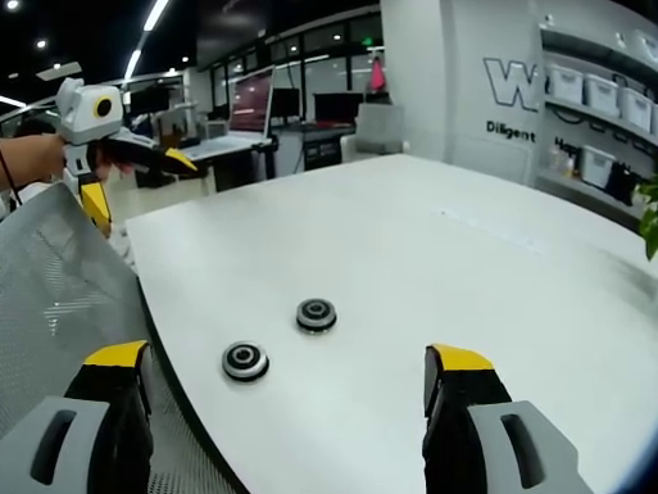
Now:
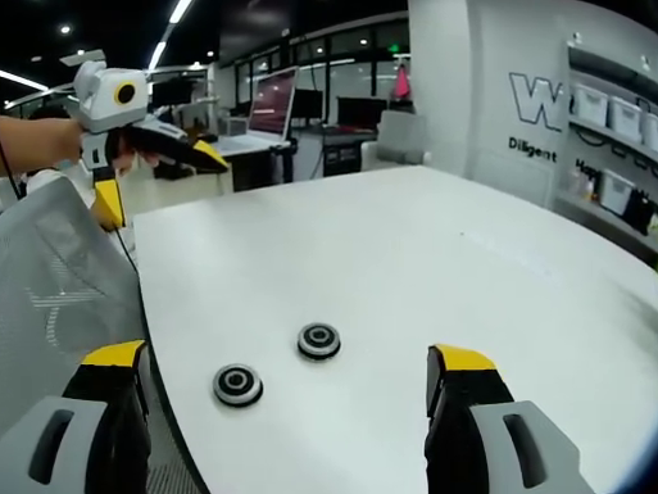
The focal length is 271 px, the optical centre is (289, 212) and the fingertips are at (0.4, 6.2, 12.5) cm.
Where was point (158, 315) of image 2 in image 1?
[161, 306]
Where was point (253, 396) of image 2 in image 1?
[259, 370]
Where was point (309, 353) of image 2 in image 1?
[308, 326]
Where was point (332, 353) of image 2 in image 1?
[329, 324]
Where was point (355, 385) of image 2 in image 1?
[352, 358]
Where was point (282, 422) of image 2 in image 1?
[288, 395]
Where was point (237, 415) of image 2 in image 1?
[246, 388]
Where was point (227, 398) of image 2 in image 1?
[236, 373]
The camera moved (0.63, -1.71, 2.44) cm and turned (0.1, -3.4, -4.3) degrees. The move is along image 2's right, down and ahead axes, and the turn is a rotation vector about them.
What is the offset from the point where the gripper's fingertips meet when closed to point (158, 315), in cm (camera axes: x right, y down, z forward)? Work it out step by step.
Same point in image 1: (161, 306)
Lens distortion: too large to triangulate
Estimated depth ≈ 29.0 cm
Right of the camera ≈ -16.2 cm
Down from the camera ≈ 12.7 cm
From the fingertips = (right, down, depth) - fingertips = (-16.2, 12.7, 29.0) - (0.4, 6.2, 12.5) = (-16.6, 6.5, 16.5) cm
Between the fingers? no
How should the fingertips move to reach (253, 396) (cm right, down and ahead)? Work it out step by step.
Same point in image 1: (259, 370)
Lens distortion: too large to triangulate
Estimated depth ≈ 18.8 cm
Right of the camera ≈ -3.0 cm
Down from the camera ≈ 15.4 cm
From the fingertips = (right, down, depth) - fingertips = (-3.0, 15.4, 18.8) - (0.4, 6.2, 12.5) = (-3.4, 9.2, 6.3) cm
Between the fingers? no
